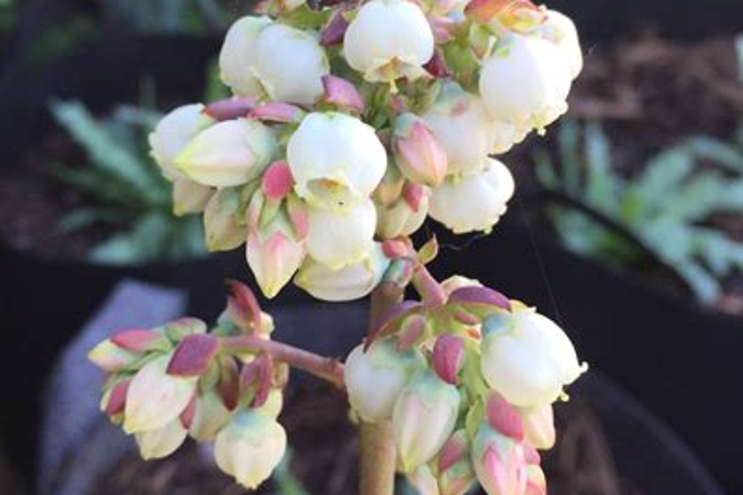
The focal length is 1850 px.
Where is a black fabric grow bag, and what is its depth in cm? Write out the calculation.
Position in the image: (55, 282)
Edge pixels: (17, 462), (104, 23)
Size in pixels = √((104 - 17)² + (462 - 23)²) = 448 px
Real size ≈ 22.9 cm
Distance = focal length × real size / size in pixels = 1850 × 22.9 / 448 = 94.6 cm
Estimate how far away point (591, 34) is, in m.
1.171
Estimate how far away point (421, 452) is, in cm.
48.0
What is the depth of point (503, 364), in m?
0.476
